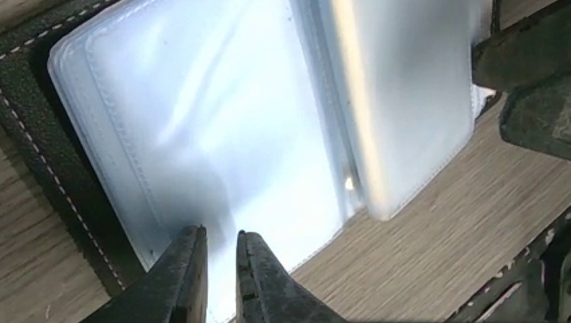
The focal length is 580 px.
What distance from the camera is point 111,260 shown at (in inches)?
5.28

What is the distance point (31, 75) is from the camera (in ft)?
0.356

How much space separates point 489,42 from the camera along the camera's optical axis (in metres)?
0.195

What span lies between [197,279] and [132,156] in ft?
0.099

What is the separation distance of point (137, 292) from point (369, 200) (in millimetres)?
100

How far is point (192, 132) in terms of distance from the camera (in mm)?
133

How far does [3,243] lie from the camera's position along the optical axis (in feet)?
0.399

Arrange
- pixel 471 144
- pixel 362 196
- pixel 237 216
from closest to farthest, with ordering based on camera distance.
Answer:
pixel 237 216 → pixel 362 196 → pixel 471 144

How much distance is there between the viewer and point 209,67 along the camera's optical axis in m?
0.131

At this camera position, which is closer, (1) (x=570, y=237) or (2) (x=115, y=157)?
(2) (x=115, y=157)

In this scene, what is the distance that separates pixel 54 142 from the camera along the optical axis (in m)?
0.116

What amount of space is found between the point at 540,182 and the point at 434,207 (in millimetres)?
78

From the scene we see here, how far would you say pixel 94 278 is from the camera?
0.140 m

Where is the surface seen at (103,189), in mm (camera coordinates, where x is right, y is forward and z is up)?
(-41, 127, -6)

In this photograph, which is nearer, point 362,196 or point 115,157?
point 115,157

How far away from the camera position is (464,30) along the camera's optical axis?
0.188 metres

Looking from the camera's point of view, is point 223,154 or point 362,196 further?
point 362,196

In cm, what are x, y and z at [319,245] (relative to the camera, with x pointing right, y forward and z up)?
(1.0, 17.8, -2.6)

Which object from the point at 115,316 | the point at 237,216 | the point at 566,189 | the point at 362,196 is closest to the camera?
the point at 115,316

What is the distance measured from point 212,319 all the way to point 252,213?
3.3cm

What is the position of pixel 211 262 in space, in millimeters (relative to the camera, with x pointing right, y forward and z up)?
(-20, 151, -27)

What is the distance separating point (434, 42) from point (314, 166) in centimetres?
5.3

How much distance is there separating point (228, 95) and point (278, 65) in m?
0.016
